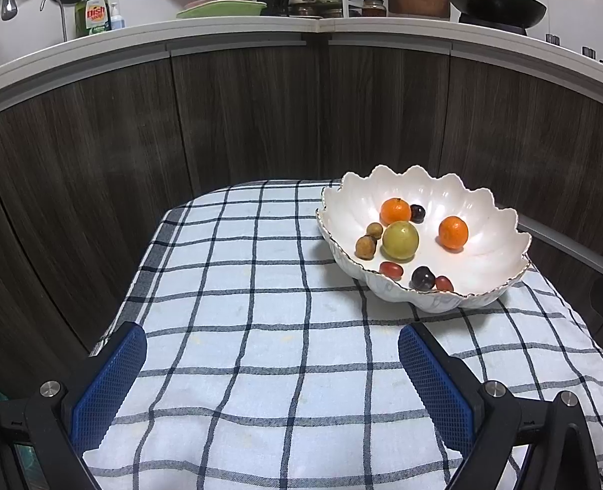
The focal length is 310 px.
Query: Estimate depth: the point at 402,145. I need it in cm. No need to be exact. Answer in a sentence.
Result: The picture puts the point at 402,145 at a depth of 72 centimetres.
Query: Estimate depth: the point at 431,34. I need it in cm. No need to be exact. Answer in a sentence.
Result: The picture puts the point at 431,34 at a depth of 51 centimetres.
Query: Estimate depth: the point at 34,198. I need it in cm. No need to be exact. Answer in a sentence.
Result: The picture puts the point at 34,198 at a depth of 38 centimetres.
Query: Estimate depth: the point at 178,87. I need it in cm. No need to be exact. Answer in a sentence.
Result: The picture puts the point at 178,87 at a depth of 52 centimetres.
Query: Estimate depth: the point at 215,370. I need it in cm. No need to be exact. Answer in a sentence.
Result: The picture puts the point at 215,370 at a depth of 26 centimetres.
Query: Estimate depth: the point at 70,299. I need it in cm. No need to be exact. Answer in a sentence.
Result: The picture puts the point at 70,299 at a depth of 51 centimetres.
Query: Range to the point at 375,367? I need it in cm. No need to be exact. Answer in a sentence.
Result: Relative to the camera, the point at 375,367 sits at a depth of 26 centimetres.
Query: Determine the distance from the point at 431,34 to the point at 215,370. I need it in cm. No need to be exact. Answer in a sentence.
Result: From the point at 431,34 to the point at 215,370 it is 72 centimetres.
